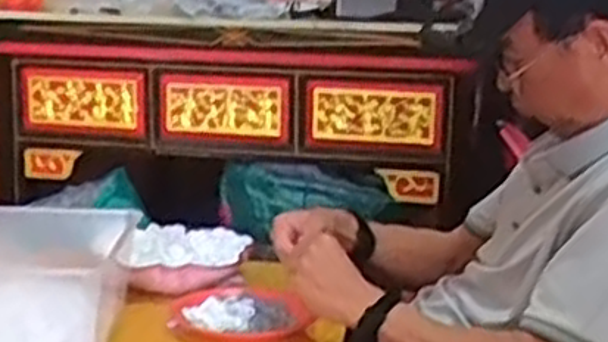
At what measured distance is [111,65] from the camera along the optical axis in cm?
178.4

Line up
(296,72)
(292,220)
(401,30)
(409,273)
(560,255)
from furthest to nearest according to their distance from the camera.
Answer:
(296,72)
(401,30)
(409,273)
(292,220)
(560,255)

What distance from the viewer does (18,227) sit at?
1.294 meters

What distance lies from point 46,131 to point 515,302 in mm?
1050

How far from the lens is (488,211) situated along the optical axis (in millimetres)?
1347

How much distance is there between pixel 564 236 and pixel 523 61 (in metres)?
0.204

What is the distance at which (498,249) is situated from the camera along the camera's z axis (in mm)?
1180

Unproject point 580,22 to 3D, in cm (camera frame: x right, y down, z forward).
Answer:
(30.5, -16.3, 106.7)

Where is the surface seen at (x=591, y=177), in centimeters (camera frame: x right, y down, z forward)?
(30.1, 0.7, 101.3)

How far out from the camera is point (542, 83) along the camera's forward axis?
3.628 ft

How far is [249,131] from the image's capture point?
1767 millimetres

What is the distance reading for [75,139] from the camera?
1.823 meters

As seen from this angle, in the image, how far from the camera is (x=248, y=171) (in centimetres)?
176.4

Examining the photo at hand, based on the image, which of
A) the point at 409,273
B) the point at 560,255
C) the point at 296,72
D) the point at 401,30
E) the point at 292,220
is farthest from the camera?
the point at 296,72

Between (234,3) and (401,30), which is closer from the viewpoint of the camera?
(401,30)

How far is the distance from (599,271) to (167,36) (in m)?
0.966

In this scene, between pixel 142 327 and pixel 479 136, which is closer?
pixel 142 327

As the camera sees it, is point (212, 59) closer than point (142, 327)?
No

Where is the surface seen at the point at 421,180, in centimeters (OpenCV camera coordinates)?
(21.1, 1.7, 173.0)

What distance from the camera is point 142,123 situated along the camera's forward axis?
1790 millimetres

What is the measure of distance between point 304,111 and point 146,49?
0.306 metres

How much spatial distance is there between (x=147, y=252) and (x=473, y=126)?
747mm

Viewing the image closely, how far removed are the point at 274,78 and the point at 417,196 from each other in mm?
332
